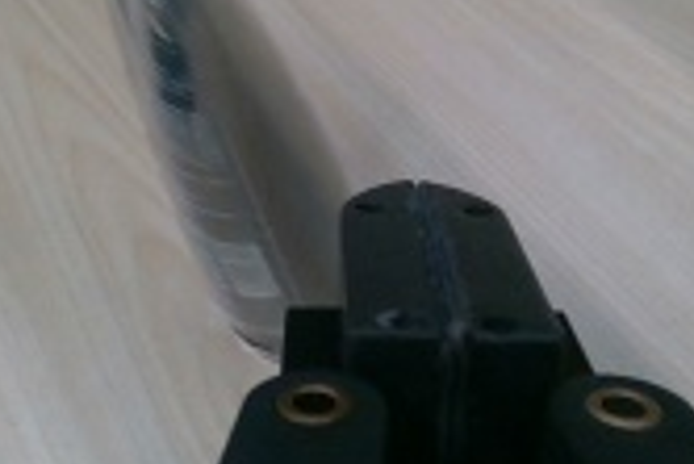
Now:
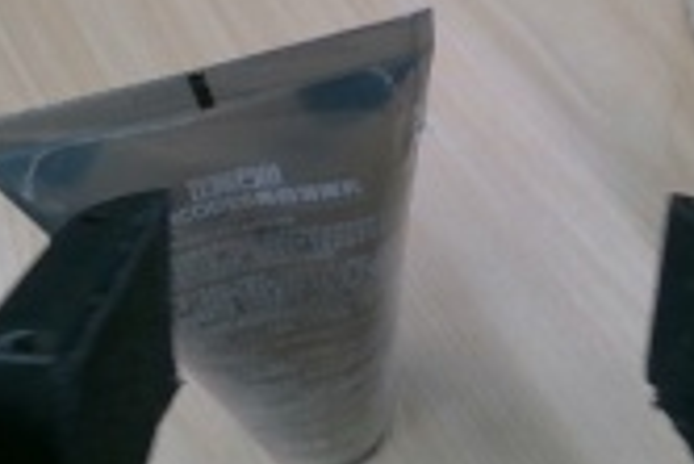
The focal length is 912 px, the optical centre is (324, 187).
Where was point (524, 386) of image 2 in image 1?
[596, 228]
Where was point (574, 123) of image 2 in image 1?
out of view
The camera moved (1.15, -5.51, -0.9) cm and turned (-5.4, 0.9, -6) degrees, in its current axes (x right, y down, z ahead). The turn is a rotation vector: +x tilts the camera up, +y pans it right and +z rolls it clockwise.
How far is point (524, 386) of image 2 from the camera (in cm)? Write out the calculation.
Same point in image 1: (596, 228)
Lens distortion: small
With the camera's turn undone = (596, 228) rotated by (5.4, -0.9, 6) degrees = (579, 169)
Parallax in y = 169 - 386 = -217 px
Pixels from centre = 169 - 187 = -18 px
Depth = (focal length · move down - pixels from centre · move ahead) / parallax = (912 · (-5.51) - (-18) · (-0.9)) / (-217) = (-5025.12 - 16.2) / (-217) = -5041.32 / (-217) = 23.2 cm
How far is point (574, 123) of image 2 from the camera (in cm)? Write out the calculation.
Same point in image 1: out of view, so can't triangulate
Depth by eye ≈ 26.9 cm
